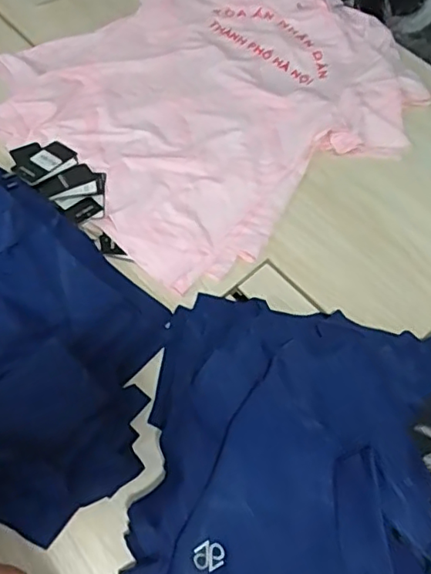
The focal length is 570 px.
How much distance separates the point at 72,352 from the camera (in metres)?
0.714

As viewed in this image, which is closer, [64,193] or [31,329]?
[31,329]

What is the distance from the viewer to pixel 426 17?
1960 mm

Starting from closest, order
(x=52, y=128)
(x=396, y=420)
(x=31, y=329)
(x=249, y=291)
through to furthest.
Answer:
(x=396, y=420), (x=31, y=329), (x=249, y=291), (x=52, y=128)

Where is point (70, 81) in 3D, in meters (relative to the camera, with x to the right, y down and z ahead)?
(-0.250, -0.354, 0.966)

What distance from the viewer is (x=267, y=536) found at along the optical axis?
55.8 centimetres

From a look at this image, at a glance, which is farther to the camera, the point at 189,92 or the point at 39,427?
the point at 189,92

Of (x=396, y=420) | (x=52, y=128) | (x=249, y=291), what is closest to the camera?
(x=396, y=420)

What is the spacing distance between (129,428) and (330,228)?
431 millimetres

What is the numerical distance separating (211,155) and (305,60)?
27.3 cm

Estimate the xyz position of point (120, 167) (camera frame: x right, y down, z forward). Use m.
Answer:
(-0.150, -0.189, 0.892)

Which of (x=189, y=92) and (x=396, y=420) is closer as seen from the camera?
(x=396, y=420)

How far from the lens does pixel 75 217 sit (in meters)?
0.840

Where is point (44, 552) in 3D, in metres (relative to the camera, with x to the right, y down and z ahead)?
(-0.190, 0.294, 0.642)

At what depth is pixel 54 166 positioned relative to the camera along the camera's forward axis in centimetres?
88.5

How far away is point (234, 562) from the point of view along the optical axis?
557 millimetres

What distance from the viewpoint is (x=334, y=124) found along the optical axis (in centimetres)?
91.7

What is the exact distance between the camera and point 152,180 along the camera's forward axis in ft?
2.903

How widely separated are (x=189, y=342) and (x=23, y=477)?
0.813 ft

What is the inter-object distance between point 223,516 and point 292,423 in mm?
119

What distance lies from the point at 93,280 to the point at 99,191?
176 mm

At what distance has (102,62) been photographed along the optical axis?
0.990 meters

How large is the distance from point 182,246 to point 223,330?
0.161m
